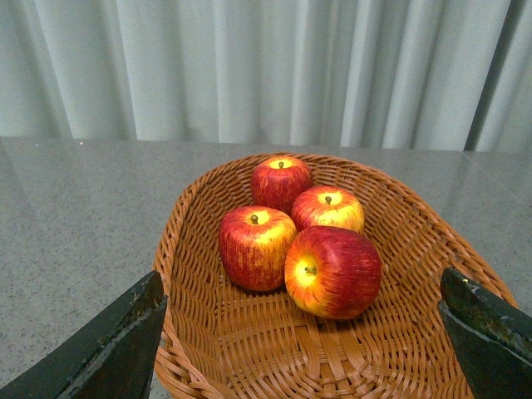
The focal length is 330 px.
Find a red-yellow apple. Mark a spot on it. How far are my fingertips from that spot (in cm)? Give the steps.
Where the fingertips would meet: pixel (294, 274), depth ~ 10.2 cm
Red-yellow apple: pixel (333, 268), depth ~ 22.2 cm
Forward = object depth - fingertip depth = 22.2 - 10.2 = 12.0 cm
Right of the fingertips ~ 3.7 cm
Down from the fingertips ~ 2.1 cm
Straight-line distance = sqrt(forward**2 + right**2 + down**2) = sqrt(12.0**2 + 3.7**2 + 2.1**2) = 12.7 cm
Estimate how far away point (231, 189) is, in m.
0.390
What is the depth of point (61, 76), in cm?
60.6
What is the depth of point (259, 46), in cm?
59.4
